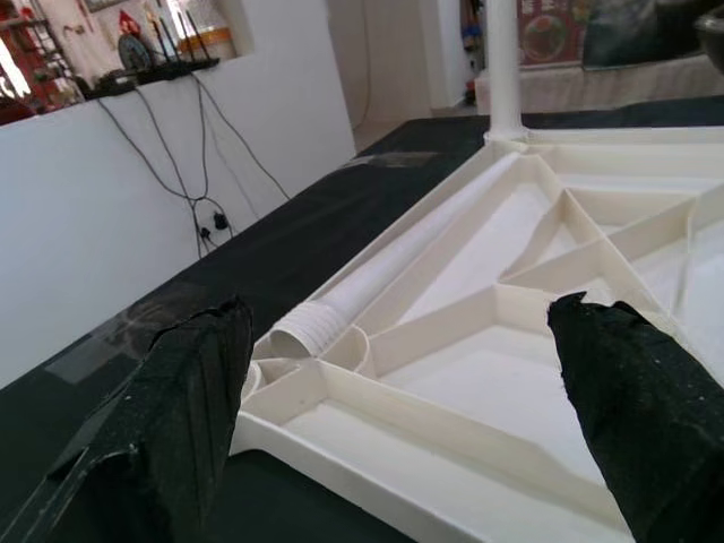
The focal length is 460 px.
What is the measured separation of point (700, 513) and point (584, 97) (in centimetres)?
102.2

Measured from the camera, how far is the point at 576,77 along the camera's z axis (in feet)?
3.024

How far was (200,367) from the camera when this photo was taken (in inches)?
2.93

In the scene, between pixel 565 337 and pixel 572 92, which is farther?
pixel 572 92

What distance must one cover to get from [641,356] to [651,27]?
1.069 meters

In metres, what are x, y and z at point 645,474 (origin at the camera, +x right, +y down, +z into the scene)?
(0.042, 0.030, 0.069)

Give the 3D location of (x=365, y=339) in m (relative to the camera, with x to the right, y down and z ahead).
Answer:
(-0.001, 0.037, 0.247)

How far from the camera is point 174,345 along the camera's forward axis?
76 millimetres

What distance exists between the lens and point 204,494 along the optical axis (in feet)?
0.242

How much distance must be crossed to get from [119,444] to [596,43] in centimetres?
108.5

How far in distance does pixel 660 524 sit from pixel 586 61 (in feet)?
3.410

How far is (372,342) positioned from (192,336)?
0.555ft

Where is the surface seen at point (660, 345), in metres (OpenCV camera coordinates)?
(0.048, 0.012, 0.076)

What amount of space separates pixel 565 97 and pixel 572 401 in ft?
3.251

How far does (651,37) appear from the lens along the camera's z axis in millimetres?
888

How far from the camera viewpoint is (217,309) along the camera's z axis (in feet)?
0.306

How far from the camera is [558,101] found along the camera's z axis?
0.940 m

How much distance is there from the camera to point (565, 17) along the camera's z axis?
91.4 centimetres

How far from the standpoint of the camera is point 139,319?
16.09 inches
